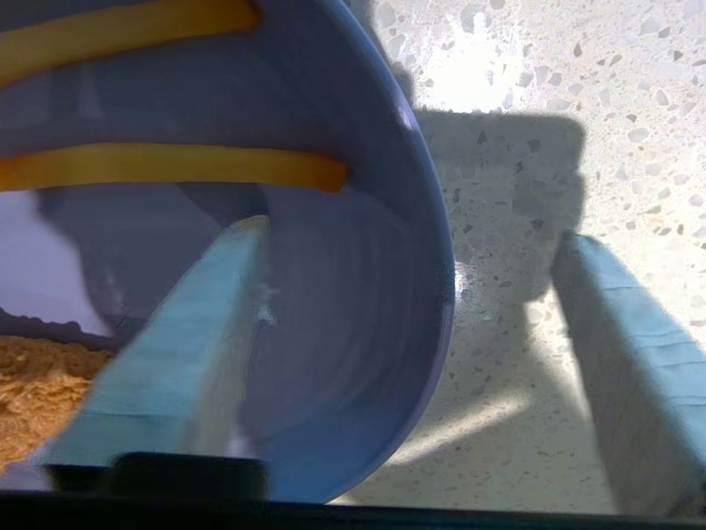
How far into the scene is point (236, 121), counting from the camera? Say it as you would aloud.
Eleven centimetres

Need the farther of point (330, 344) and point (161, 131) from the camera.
Point (330, 344)

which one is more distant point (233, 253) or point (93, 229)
Point (93, 229)

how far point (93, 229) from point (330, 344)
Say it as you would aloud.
Seven centimetres

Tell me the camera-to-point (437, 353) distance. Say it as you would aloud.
Eleven centimetres

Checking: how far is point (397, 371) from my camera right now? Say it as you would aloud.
Thirteen centimetres

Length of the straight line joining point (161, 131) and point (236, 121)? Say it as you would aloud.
Two centimetres

